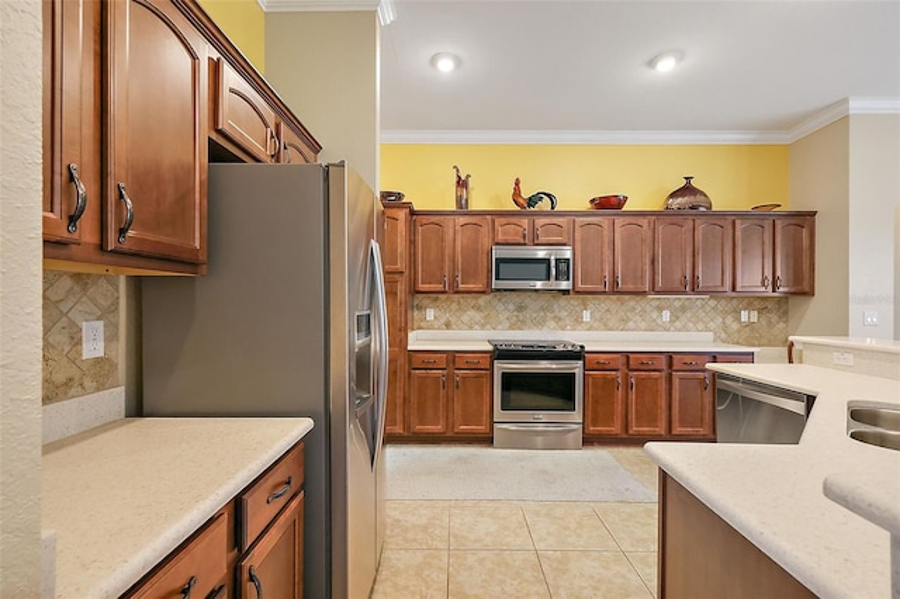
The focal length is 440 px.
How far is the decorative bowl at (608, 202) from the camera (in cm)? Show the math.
Edge pixels: (588, 202), (627, 202)
True size ≈ 36.7 cm
Size in pixels = 627 - 588 = 39 px
Distance = focal length · true size / size in pixels = 440 · 36.7 / 39 = 414.1 cm
